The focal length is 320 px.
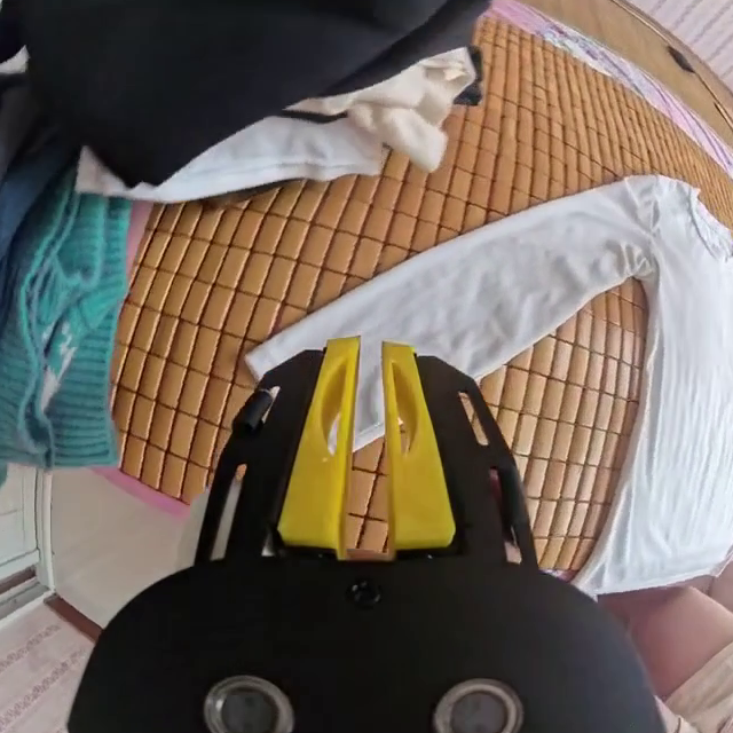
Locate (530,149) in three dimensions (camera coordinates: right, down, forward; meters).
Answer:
(0.219, -0.284, 0.332)

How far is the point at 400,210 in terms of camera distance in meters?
0.309

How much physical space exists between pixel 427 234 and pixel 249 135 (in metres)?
0.195

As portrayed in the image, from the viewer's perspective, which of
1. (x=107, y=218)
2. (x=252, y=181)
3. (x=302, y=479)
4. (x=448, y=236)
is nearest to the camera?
(x=302, y=479)

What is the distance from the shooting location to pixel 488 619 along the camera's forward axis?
44 mm

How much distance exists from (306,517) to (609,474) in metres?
0.408

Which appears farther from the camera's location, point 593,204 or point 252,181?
point 593,204

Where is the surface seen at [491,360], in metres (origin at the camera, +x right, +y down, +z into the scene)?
(0.123, -0.005, 0.301)

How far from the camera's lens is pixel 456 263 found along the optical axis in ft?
0.996

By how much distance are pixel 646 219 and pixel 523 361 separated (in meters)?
0.328

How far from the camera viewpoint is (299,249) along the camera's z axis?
0.974ft

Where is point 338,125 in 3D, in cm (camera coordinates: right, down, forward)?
(-2.3, -18.8, 20.9)

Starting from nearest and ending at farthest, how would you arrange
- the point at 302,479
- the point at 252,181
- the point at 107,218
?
1. the point at 302,479
2. the point at 107,218
3. the point at 252,181

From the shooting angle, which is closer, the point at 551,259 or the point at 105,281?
the point at 105,281

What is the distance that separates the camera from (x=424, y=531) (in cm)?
6.3

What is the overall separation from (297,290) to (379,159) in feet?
0.475

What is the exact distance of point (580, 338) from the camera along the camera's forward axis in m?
0.320

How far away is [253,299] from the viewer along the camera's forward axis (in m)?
0.291

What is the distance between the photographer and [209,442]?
0.281 metres

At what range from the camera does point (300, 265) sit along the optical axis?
0.295m

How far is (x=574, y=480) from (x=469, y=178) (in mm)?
367

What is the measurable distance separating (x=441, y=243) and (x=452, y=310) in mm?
74
